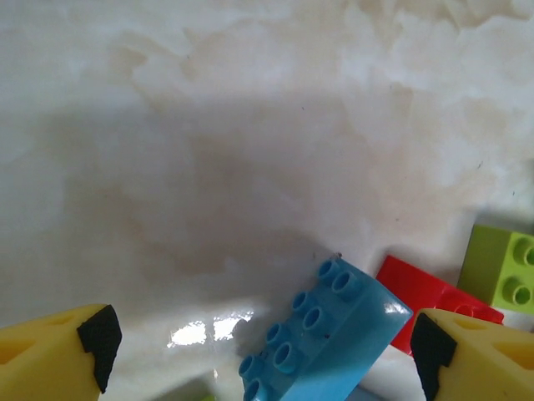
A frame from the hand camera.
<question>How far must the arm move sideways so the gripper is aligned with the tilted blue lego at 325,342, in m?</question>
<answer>0.021m to the right.</answer>
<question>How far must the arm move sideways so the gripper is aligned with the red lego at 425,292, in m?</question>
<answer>0.063m to the right.</answer>
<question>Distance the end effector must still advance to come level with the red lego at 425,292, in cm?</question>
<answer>3.0cm.</answer>
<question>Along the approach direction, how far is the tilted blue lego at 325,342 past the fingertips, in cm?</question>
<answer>0.9cm.</answer>
